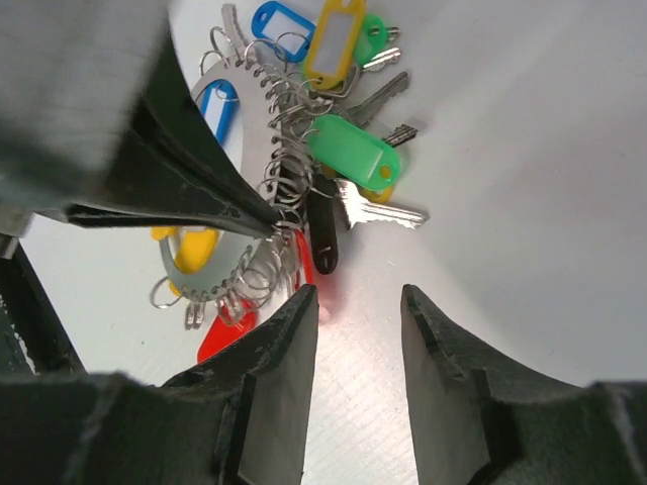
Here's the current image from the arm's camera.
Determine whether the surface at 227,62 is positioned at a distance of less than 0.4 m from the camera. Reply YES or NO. YES.
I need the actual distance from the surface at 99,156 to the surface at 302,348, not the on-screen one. 0.060 m.
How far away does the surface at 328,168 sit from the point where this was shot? 0.210 m.
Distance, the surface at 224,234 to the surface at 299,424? 0.150 m.
